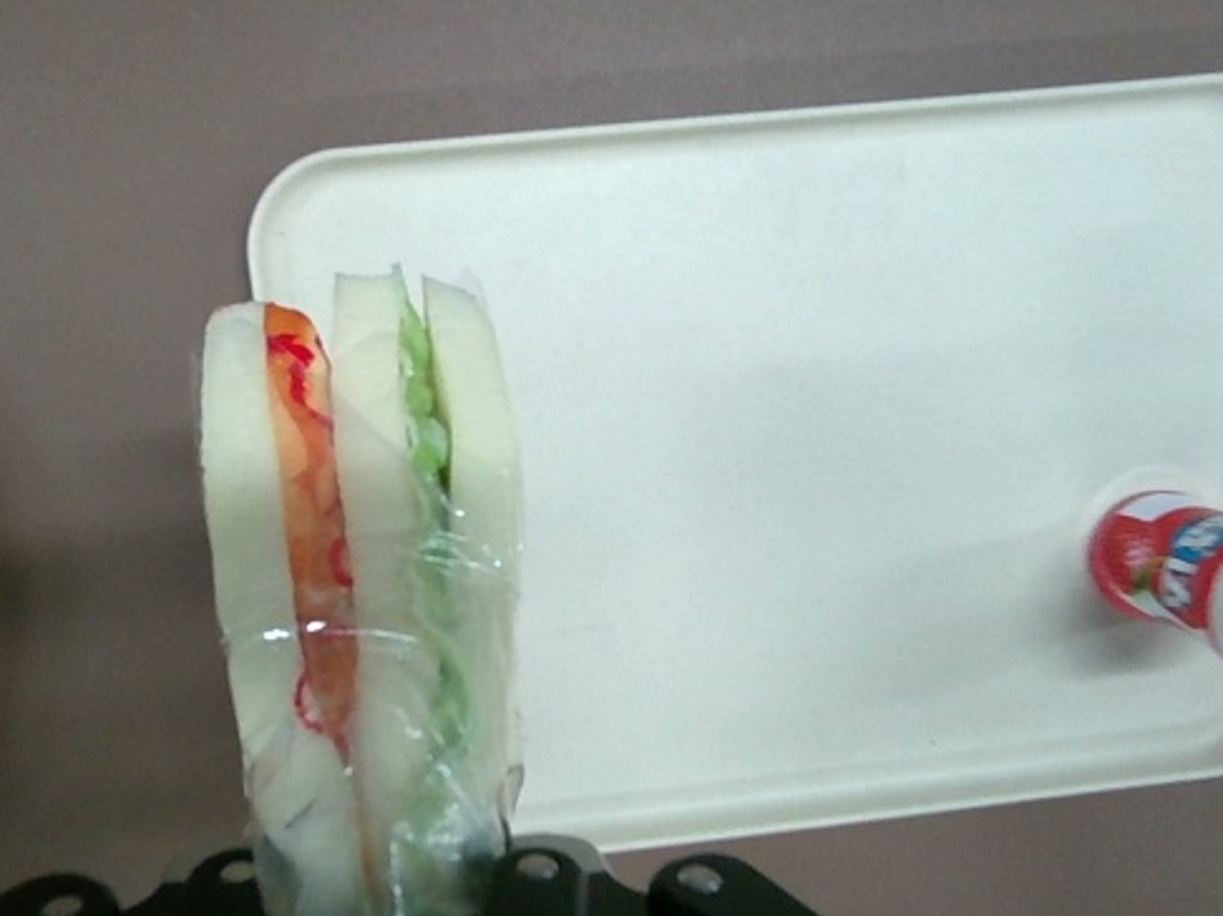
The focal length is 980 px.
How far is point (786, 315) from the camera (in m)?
0.35
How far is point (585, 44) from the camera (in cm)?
33.7
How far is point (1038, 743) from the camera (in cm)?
38.5
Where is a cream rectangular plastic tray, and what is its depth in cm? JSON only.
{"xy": [844, 361], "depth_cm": 35.6}
